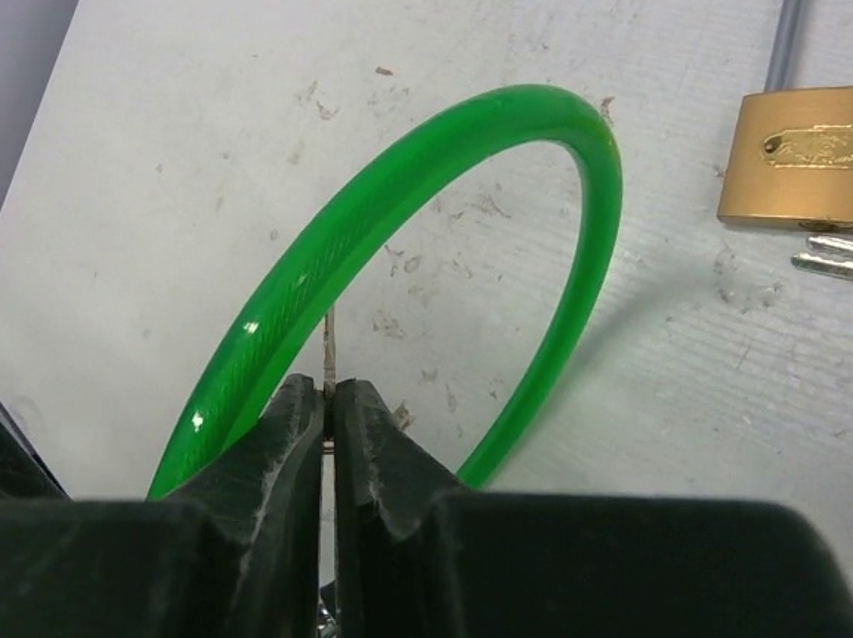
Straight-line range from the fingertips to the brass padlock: 18.7 centimetres.
